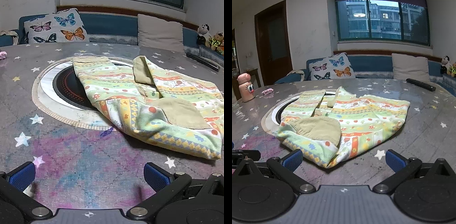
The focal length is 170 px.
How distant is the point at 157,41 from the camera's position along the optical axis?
1.76 meters

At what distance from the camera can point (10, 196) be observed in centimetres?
5.9

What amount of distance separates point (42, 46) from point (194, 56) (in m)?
0.62

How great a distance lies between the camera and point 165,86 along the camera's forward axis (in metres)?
0.33

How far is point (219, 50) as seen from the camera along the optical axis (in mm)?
1714

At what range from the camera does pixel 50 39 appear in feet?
4.69

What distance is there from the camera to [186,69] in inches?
20.18

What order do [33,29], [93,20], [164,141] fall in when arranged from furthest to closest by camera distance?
[93,20]
[33,29]
[164,141]

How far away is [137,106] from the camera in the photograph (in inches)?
9.27

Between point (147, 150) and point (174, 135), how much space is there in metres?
0.04

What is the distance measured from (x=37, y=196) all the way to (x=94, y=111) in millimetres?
158

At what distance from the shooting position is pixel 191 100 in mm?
305

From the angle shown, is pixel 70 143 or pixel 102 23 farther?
pixel 102 23

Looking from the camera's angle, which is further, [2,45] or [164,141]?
[2,45]

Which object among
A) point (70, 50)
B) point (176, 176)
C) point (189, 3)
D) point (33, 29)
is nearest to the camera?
point (176, 176)

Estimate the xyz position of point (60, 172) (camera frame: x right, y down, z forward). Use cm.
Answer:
(-5.5, 6.6, 16.7)

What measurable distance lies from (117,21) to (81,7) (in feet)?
1.87

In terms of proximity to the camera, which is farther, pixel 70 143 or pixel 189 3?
pixel 189 3

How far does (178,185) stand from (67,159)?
5.36 inches

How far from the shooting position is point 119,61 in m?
0.47

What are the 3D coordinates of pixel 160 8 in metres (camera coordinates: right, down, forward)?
(0.832, -1.675, 2.285)

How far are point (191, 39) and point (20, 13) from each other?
2.21 m

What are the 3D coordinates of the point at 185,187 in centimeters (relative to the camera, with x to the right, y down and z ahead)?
(4.1, 4.0, 7.9)
